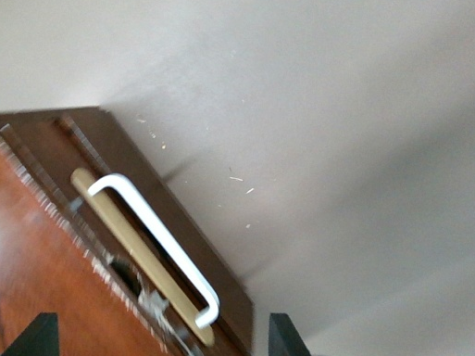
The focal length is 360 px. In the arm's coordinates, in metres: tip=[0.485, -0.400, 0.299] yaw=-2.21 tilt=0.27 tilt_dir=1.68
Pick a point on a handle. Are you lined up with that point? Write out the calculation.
Handle: at (161, 237)
Where the gripper would land: (227, 170)
Offset right in the image ≈ -0.042 m
Offset up in the image ≈ -0.024 m
Image right, in the arm's axes = (cos(yaw), sin(yaw)) = (cos(-2.21), sin(-2.21)) = (-0.597, -0.803)
Image up, in the arm's axes = (-sin(yaw), cos(yaw)) = (0.803, -0.597)
Move = offset right × image right + offset up × image up = -0.042 × (-0.597, -0.803) + (-0.024) × (0.803, -0.597) = (0.006, 0.048) m
New position = tip + move = (0.485, -0.400) + (0.006, 0.048) = (0.491, -0.352) m
Distance to move = √(0.006² + 0.048²) = 0.048 m
Lined up (within 0.02 m)? 0.048 ≥ 0.02, so no
